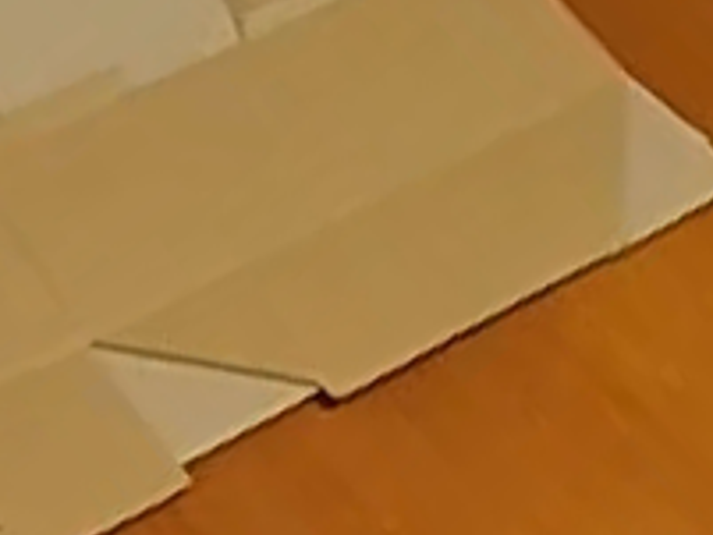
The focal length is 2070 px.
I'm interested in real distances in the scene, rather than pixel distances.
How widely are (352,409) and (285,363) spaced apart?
0.105ft

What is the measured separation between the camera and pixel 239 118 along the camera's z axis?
85.7cm

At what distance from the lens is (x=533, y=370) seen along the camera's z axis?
789mm

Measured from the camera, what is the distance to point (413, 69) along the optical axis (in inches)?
34.73

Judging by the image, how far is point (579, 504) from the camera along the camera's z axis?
75.1 centimetres

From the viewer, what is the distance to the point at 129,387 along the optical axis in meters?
0.784

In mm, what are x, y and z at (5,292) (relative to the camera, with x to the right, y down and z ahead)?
(-137, 10, 803)

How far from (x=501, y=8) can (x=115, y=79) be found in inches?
6.97

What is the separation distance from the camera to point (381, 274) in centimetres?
81.2

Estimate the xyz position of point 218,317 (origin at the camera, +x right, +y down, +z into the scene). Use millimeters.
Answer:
(-54, 19, 805)

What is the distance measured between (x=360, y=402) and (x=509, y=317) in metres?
0.069

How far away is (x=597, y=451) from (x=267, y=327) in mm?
134

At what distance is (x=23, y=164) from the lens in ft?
2.746

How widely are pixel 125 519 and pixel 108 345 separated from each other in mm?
78

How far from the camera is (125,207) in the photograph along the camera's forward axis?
830 millimetres

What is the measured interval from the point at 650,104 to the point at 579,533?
220 mm

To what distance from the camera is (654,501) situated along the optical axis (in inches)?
29.64

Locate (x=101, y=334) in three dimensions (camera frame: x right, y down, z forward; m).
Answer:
(-0.099, 0.026, 0.798)
